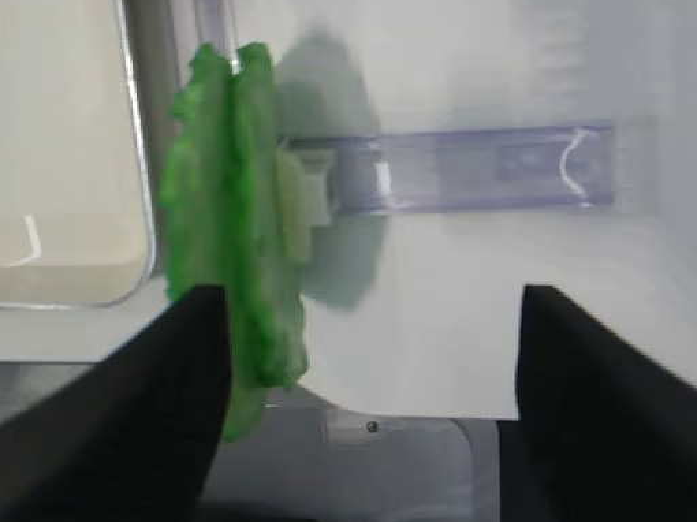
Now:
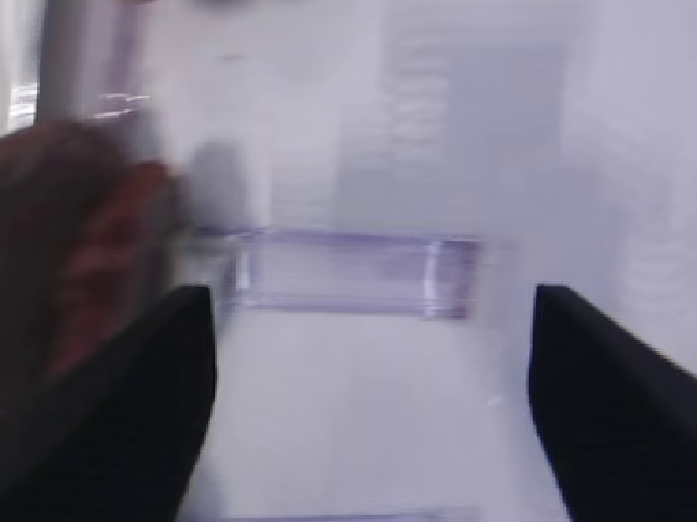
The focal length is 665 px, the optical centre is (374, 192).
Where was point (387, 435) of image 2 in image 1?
[503, 39]
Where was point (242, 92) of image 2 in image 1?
out of view
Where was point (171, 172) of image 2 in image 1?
moved
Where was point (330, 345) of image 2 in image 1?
out of view
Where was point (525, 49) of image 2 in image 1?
out of view
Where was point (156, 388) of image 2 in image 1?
on the gripper
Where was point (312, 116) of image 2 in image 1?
out of view
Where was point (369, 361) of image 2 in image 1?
out of view
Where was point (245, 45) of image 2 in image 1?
out of view
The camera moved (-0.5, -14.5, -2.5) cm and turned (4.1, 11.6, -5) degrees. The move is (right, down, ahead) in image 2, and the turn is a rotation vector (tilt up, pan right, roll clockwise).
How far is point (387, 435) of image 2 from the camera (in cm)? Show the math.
In image 1: (503, 39)
Lens distortion: small
Corrected for the turn = (503, 39) rotated by (-4.1, -11.6, 5) degrees = (376, 97)
Parallax in y = 97 − 435 = -338 px
Pixels from centre = 97 − 192 = -95 px
Depth = (focal length × move down − pixels from centre × move ahead) ÷ parallax = (665 × (-14.5) − (-95) × (-2.5)) ÷ (-338) = (-9642.5 − 237.5) ÷ (-338) = -9880 ÷ (-338) = 29.2 cm
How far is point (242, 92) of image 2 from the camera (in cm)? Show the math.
In image 1: out of view, so can't triangulate
Depth ≈ 26.7 cm
